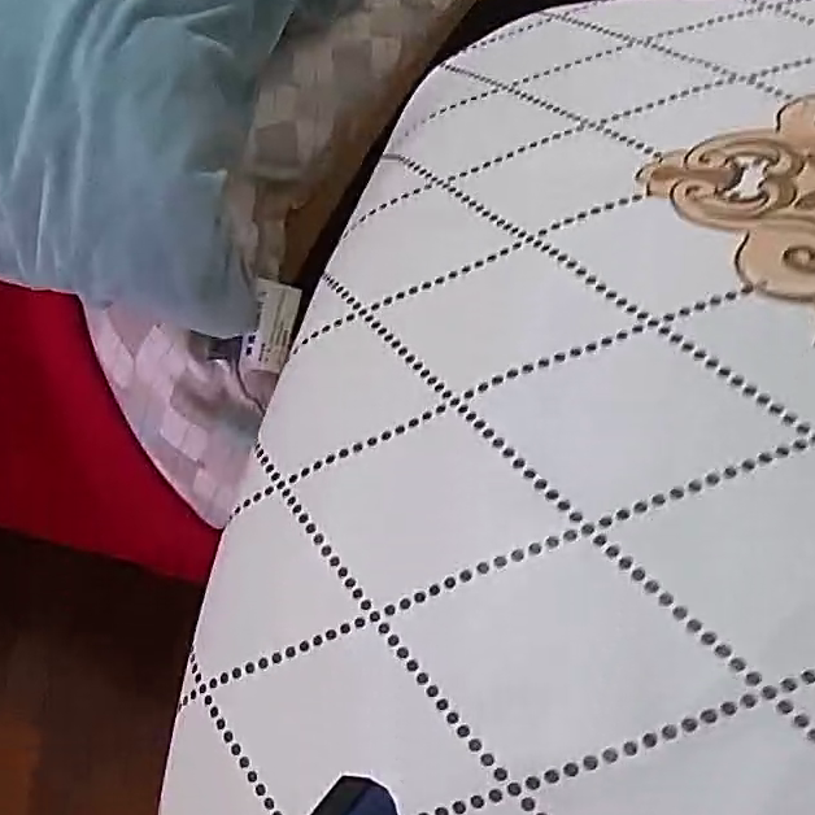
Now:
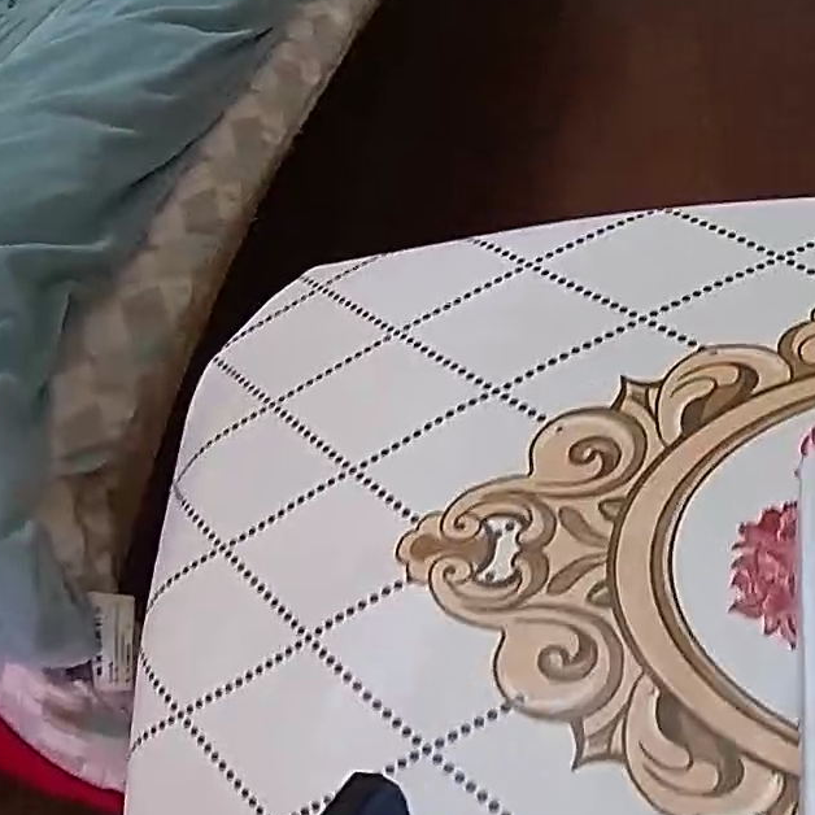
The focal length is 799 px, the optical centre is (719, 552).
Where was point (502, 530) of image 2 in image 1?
[750, 164]
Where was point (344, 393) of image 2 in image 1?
[583, 78]
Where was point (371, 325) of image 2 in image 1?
[613, 37]
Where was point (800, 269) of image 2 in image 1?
out of view
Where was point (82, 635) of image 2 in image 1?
[243, 303]
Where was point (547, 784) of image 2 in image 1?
[786, 357]
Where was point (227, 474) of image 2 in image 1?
[450, 135]
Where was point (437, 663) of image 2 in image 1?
[674, 256]
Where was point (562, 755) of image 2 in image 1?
[805, 332]
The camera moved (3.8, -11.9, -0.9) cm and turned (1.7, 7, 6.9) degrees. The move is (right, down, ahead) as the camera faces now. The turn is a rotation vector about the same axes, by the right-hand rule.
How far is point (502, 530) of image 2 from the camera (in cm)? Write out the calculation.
Same point in image 1: (750, 164)
Lens distortion: too large to triangulate
Depth by eye ≈ 26.7 cm
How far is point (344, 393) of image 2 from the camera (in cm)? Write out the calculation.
Same point in image 1: (583, 78)
Lens distortion: too large to triangulate
Depth by eye ≈ 29.9 cm
